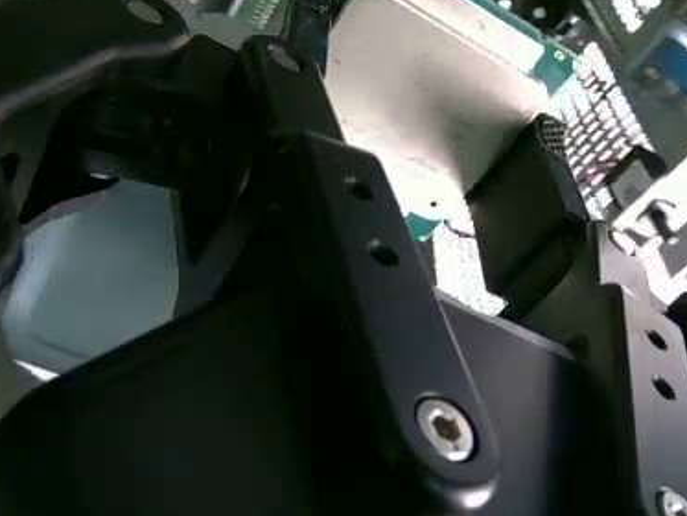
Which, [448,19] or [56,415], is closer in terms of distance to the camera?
[56,415]

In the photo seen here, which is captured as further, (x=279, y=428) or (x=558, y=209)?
(x=558, y=209)

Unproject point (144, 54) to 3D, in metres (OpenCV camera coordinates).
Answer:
(-0.027, -0.028, 0.100)

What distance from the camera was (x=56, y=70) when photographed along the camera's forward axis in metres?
0.087

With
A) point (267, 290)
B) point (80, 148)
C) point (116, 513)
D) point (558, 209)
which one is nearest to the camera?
point (116, 513)

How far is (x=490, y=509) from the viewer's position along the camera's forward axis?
0.243 ft

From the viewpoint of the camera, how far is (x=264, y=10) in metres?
0.313

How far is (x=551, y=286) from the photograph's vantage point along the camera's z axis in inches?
5.06

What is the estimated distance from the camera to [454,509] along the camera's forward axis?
0.065 m

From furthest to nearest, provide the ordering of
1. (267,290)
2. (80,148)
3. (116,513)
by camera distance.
(80,148) → (267,290) → (116,513)

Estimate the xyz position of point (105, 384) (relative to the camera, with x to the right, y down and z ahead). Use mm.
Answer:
(-21, 11, 65)

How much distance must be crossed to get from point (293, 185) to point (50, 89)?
31 mm

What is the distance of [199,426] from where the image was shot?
6.7cm

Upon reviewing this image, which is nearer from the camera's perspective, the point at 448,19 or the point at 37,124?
the point at 37,124

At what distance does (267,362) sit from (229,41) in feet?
0.225

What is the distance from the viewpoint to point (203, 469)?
64 millimetres

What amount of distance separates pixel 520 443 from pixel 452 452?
19 mm

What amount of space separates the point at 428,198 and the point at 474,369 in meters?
0.075

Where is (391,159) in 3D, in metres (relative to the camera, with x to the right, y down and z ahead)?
(0.010, -0.021, 0.153)

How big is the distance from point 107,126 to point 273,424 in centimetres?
5.7

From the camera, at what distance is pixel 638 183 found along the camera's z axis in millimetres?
194

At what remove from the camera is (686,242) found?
1.241ft
